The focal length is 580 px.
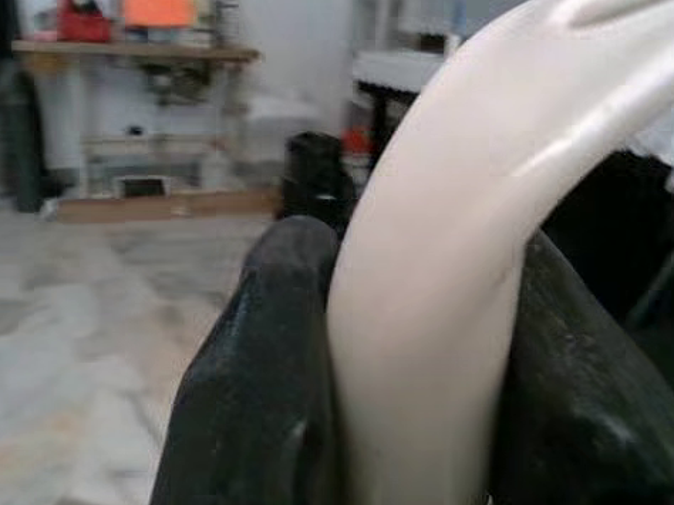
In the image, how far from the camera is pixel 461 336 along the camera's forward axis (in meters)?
0.060

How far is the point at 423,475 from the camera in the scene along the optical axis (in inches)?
2.62

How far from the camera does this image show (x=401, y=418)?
64mm

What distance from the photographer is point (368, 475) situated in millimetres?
68

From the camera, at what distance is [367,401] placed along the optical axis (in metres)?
0.064

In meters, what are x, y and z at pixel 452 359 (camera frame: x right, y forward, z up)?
(0.012, 0.061, -0.011)

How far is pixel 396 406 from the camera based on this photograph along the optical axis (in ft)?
0.208

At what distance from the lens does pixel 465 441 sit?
0.213 feet

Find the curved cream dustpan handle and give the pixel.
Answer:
(477,189)

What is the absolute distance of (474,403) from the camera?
0.063 m
